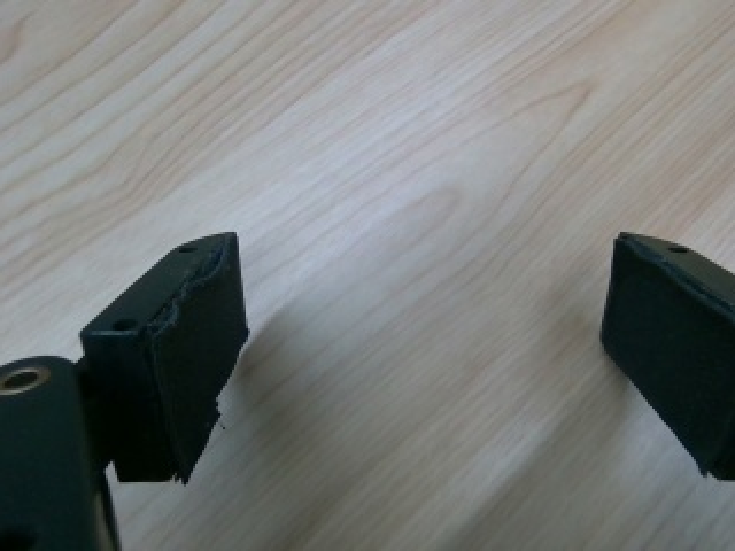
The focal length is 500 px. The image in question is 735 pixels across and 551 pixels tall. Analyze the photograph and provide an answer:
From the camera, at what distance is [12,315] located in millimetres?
114

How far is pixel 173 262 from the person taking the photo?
0.083 m

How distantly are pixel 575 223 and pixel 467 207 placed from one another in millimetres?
25

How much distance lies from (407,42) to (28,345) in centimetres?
12.1

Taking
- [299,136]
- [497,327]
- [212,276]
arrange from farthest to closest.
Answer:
1. [299,136]
2. [497,327]
3. [212,276]

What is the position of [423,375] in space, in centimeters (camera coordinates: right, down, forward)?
(1.2, 2.1, 10.3)

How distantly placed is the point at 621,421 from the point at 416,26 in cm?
11.6

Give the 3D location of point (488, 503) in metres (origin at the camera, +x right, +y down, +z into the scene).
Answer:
(0.023, 0.043, 0.093)

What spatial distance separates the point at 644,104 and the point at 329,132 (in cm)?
8.2

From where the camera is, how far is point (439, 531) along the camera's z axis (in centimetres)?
9.2

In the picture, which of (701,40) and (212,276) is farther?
(701,40)

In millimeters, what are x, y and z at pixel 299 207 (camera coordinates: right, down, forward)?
(-16, -16, 121)

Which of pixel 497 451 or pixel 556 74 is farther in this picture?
pixel 556 74

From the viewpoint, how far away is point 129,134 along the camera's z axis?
0.133m

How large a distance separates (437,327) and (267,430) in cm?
4.1

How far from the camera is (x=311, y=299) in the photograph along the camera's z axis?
0.111 m

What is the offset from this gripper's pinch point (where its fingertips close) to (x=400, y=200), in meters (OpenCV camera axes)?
(-0.007, -0.020, 0.009)

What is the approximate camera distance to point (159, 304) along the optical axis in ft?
0.229

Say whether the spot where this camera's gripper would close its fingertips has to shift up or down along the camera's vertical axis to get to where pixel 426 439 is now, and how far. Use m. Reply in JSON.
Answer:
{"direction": "down", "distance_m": 0.031}

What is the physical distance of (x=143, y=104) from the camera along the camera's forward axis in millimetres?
137

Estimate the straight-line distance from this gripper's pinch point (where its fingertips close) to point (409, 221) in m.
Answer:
0.017

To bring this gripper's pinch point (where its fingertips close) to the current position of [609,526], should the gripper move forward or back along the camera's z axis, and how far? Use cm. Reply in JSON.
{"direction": "back", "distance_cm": 2.1}

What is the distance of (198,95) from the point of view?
5.38 inches

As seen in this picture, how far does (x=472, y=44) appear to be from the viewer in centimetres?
13.8

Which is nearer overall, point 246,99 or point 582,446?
point 582,446

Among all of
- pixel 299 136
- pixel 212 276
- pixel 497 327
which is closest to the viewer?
pixel 212 276

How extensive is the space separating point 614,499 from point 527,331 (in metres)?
0.036
